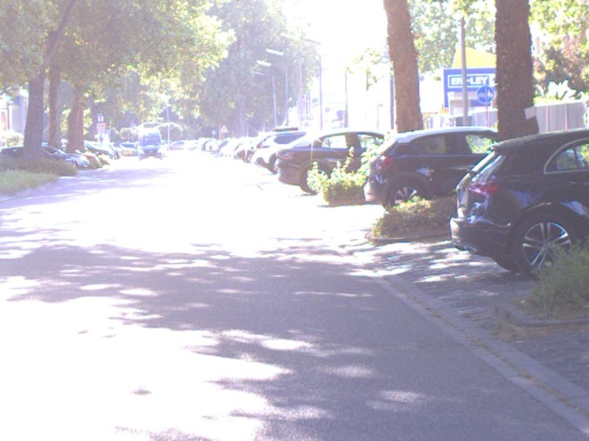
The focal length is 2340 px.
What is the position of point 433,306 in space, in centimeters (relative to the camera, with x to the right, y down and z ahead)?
(117, 72, 1973)

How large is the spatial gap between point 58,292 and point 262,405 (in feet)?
29.6

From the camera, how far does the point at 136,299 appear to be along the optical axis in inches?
804

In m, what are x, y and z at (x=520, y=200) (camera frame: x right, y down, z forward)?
(2.19, -0.20, 22.71)

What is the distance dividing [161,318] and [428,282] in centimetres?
460

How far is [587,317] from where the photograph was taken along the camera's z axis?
56.2 ft

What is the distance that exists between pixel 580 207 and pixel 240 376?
30.3 ft

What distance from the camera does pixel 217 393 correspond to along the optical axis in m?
13.4

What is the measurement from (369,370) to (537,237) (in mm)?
8365

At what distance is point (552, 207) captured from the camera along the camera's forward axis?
74.3 feet

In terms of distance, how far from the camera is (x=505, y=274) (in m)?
22.3

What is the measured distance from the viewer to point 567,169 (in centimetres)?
2272

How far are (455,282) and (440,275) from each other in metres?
1.14

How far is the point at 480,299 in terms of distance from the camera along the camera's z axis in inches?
782

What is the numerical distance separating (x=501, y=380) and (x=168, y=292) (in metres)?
7.84

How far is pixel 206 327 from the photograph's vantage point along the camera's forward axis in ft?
57.8

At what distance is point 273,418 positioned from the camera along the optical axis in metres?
12.1

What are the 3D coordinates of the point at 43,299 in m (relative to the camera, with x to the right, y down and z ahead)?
(-2.20, 0.69, 20.42)
